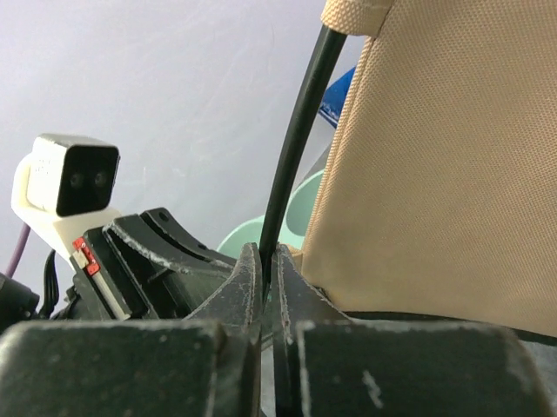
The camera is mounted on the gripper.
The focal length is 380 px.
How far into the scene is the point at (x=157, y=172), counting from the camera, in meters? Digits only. 0.618
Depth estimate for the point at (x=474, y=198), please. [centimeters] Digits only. 14.2
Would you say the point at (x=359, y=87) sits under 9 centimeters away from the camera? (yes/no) no
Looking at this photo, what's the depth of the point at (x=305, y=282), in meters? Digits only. 0.103
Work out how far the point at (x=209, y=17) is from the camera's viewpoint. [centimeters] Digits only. 61.1
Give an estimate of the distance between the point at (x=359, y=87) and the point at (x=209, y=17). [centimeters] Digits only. 59.0
